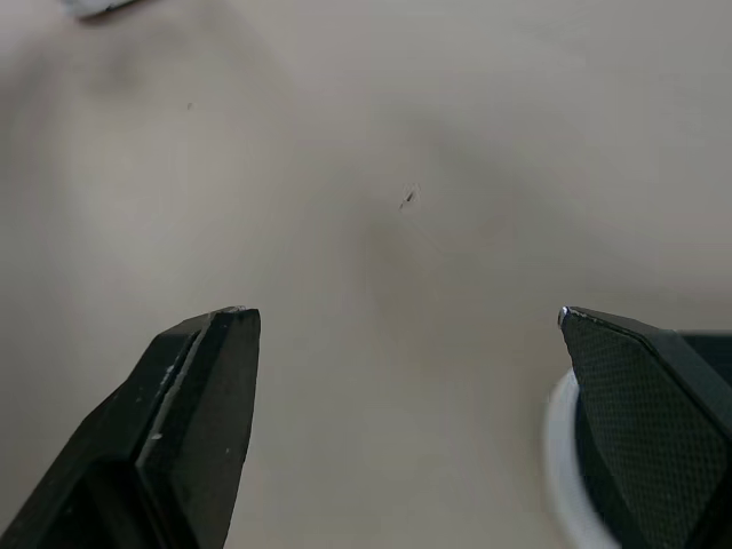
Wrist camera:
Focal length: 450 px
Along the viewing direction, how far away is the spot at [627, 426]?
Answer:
7.5 cm
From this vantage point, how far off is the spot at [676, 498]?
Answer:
6.4 cm
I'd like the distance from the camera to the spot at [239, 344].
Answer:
8.2 cm
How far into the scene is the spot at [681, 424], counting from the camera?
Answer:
6.3 cm
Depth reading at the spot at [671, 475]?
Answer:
6.4 cm
